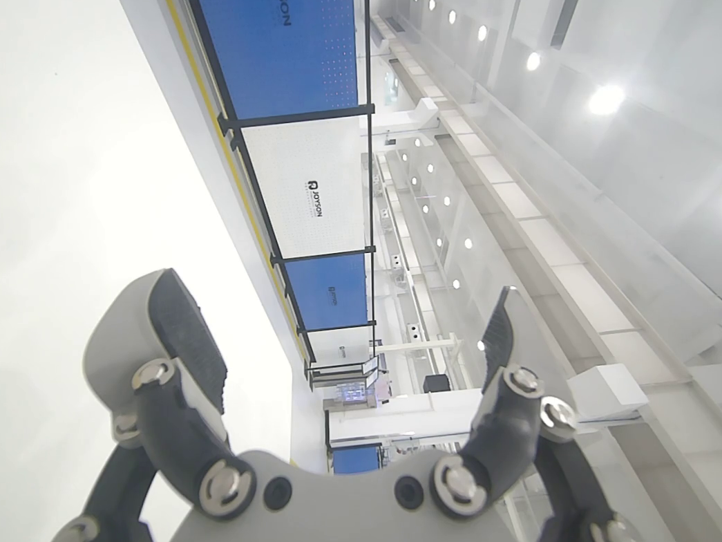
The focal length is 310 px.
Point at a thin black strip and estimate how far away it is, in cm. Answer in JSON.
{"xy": [359, 110], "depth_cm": 209.5}
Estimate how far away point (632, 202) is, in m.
2.923
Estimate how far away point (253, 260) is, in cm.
236.4
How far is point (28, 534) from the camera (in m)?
0.180
